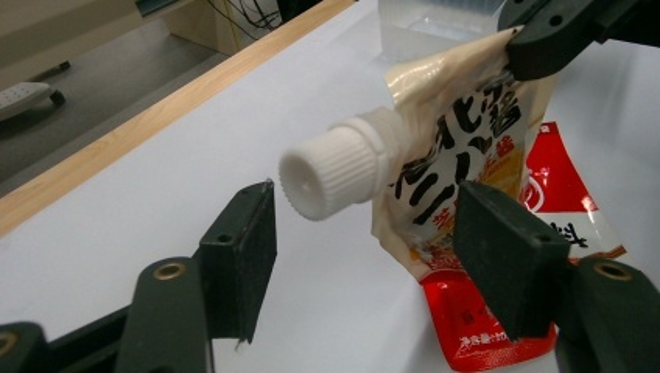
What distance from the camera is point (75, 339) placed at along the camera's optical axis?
59mm

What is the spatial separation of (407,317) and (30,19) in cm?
139.2

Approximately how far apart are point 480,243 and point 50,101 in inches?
78.93

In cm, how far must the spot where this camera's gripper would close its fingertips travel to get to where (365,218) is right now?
18.6

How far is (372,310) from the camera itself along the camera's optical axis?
246mm

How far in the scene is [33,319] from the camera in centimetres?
26.0

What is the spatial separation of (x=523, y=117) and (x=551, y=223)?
0.618 feet

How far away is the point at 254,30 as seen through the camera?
5.566 feet

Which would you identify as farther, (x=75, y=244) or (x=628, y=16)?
(x=75, y=244)

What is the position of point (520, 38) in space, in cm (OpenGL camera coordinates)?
(5.4, 4.2, -9.5)

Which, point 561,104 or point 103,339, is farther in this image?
point 561,104

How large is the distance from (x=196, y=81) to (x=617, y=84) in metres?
0.544

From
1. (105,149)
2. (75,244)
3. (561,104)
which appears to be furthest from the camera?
(105,149)

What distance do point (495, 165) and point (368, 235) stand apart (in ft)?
0.532

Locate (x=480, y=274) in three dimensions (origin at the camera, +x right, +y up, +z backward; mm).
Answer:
(37, -22, -84)

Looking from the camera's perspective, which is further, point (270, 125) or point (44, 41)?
point (44, 41)

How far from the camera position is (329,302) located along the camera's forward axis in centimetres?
25.2

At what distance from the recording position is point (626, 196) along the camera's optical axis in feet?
0.953

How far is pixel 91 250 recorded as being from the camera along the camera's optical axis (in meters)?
0.297

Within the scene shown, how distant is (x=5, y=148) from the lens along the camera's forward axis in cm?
135.3

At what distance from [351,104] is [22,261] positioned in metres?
0.354

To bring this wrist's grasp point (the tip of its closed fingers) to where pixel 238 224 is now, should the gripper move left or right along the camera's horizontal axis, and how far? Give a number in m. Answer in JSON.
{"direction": "left", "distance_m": 0.030}

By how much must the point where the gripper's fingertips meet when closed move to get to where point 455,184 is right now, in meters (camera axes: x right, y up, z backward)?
(0.037, 0.008, -0.014)

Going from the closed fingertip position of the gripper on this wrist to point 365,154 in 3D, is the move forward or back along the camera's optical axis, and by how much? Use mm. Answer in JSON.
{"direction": "back", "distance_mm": 34}

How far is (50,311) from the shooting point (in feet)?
0.864

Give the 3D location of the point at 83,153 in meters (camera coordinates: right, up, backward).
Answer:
(-0.305, 0.041, -0.413)

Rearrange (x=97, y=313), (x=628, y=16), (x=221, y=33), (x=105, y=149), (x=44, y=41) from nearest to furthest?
1. (x=628, y=16)
2. (x=97, y=313)
3. (x=105, y=149)
4. (x=44, y=41)
5. (x=221, y=33)
